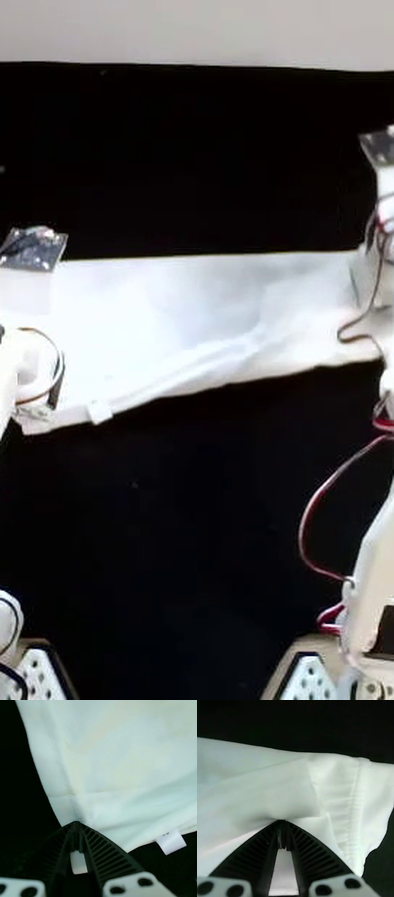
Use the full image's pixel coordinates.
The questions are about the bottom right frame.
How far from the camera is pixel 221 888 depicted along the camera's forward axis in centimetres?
7.4

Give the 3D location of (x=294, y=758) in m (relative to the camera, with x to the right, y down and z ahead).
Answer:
(-0.001, -0.028, 0.128)

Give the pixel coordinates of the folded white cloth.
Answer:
(245, 799)

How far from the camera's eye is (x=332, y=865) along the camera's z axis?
91 millimetres

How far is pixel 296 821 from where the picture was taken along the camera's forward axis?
138 mm

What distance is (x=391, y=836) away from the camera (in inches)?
5.86

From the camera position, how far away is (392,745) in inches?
5.20

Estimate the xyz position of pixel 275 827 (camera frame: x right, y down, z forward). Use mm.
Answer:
(-13, 19, 124)

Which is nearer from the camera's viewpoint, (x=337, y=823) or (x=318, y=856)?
(x=318, y=856)

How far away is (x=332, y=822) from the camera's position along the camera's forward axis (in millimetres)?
138

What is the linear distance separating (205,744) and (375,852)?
152 millimetres

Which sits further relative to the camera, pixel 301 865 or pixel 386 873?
pixel 386 873

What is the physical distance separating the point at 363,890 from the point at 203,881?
6.5 cm

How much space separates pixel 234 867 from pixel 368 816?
10.0cm

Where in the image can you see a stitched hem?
(355,819)

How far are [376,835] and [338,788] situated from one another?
5.0 cm

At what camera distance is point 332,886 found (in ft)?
0.25

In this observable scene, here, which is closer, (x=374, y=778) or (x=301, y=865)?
(x=301, y=865)

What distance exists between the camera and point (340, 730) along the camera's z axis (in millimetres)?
128
